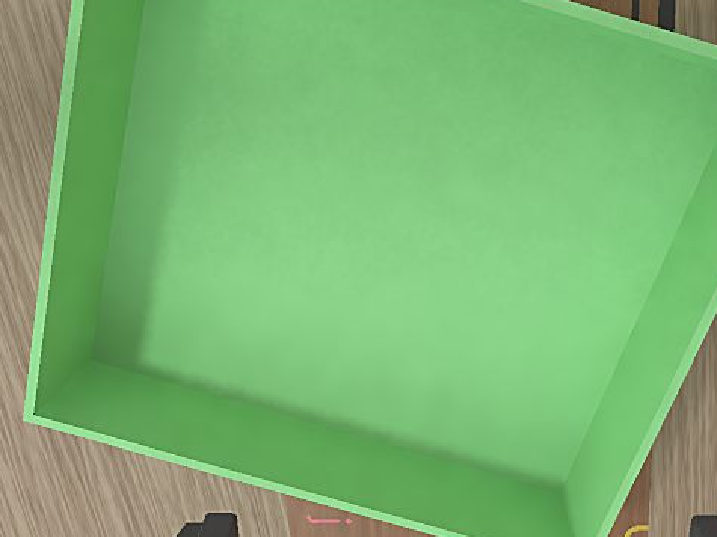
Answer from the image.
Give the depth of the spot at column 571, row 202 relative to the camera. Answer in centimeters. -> I'd say 34.6 cm.
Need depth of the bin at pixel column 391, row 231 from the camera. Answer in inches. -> 14.1 in.
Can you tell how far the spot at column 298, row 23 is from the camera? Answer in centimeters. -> The spot at column 298, row 23 sits about 33.3 cm away.
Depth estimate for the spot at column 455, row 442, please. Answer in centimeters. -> 39.1 cm or so.
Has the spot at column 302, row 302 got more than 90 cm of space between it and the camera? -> No
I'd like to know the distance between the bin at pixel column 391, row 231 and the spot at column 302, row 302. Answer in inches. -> Roughly 2.4 in.
